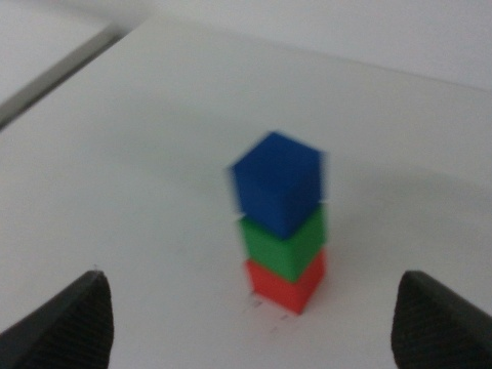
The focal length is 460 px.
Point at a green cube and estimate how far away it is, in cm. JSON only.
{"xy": [284, 255], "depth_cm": 34.7}
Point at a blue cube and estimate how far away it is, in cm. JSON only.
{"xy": [277, 175], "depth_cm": 31.4}
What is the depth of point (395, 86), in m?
0.604
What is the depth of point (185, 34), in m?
0.782
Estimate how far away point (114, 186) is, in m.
0.555
